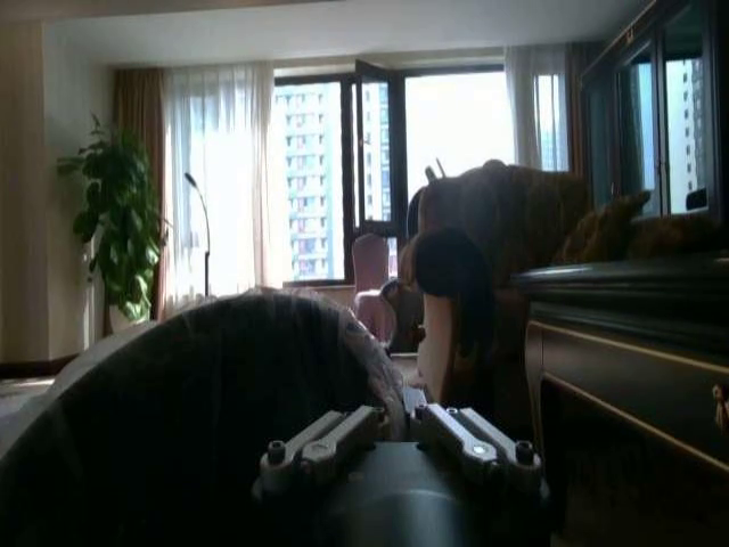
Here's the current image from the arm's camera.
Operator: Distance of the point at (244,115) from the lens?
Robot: The point at (244,115) lies at roughly 160.1 in from the camera.
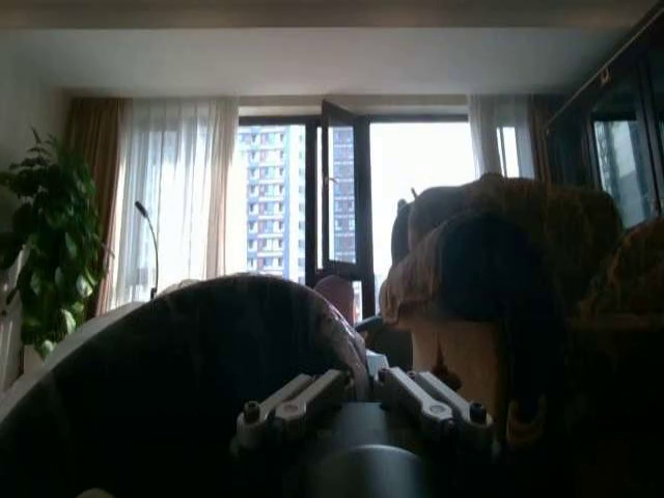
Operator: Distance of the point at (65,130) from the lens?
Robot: The point at (65,130) lies at roughly 134.5 in from the camera.
